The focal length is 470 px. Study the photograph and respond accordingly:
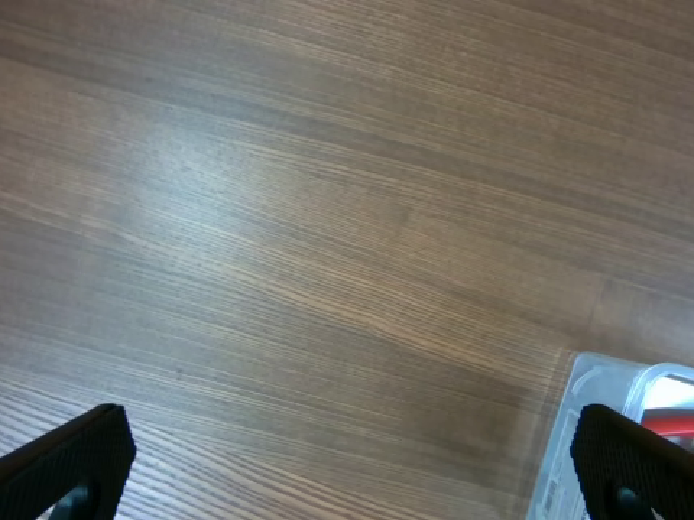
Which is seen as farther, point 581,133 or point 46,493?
point 581,133

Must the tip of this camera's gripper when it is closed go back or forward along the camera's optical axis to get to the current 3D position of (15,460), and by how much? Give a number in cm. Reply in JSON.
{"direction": "back", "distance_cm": 2.6}

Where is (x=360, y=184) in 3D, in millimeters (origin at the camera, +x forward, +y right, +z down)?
(356, 11, -57)

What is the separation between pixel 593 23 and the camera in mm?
359

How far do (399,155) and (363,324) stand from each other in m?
0.131

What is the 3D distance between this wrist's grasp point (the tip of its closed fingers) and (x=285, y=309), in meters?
0.265

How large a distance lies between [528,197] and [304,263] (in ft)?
0.588

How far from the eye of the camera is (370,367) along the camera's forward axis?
356 millimetres

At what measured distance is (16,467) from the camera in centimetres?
6.7

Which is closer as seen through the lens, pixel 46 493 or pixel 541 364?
pixel 46 493

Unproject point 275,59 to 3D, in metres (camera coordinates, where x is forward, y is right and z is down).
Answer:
(0.356, -0.054, -0.152)

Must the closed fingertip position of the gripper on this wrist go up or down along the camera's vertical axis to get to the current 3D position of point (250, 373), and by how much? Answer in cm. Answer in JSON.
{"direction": "down", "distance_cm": 5.1}

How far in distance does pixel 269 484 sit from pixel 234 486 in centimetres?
2.6

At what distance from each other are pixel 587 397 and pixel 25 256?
0.441 m

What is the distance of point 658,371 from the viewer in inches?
14.03

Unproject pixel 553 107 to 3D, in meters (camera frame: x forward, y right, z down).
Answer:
(0.358, 0.160, -0.118)

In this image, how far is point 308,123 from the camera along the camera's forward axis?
0.356 metres

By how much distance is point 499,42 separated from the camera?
358 millimetres

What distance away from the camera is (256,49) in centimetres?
35.6

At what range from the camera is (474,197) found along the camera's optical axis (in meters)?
0.357

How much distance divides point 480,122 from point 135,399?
0.336 m

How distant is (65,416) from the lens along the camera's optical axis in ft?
1.159

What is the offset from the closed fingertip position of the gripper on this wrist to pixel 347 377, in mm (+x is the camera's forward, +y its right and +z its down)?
(261, 0, 55)

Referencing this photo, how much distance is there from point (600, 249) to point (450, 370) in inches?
5.91
